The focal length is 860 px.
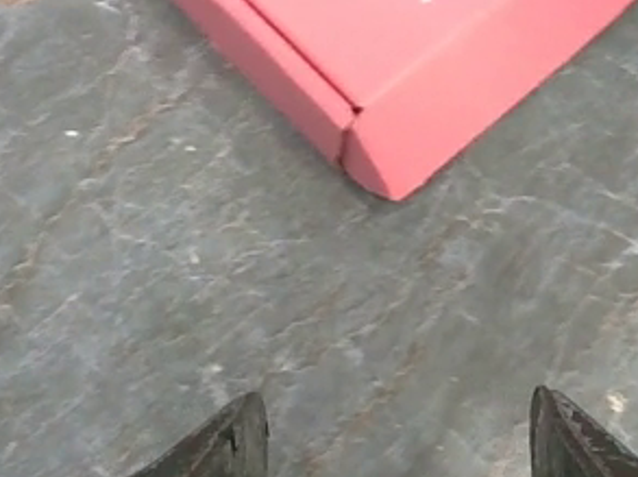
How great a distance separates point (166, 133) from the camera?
0.22 metres

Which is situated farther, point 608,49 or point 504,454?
point 608,49

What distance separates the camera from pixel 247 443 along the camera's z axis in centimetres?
12.4

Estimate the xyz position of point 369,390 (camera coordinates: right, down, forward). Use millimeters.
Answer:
(12, 35, 196)

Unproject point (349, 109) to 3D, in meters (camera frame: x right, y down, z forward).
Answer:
(0.007, -0.029, 0.195)

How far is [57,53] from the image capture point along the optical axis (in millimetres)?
229

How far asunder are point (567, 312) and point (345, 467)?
0.07 m

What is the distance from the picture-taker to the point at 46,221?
0.21 metres

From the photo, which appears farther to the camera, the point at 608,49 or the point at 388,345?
the point at 608,49

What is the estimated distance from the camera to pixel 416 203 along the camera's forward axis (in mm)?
214

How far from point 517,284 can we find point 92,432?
10.5 centimetres

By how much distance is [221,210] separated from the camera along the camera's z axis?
21.3cm

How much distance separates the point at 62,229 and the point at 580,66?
140mm

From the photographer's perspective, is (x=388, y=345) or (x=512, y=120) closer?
(x=388, y=345)

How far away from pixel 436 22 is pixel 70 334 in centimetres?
11.1

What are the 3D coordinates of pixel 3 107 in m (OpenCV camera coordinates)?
(-0.078, -0.032, 0.223)

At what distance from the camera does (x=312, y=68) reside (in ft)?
0.65

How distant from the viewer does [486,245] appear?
0.689ft

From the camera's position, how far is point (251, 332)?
20.2 centimetres
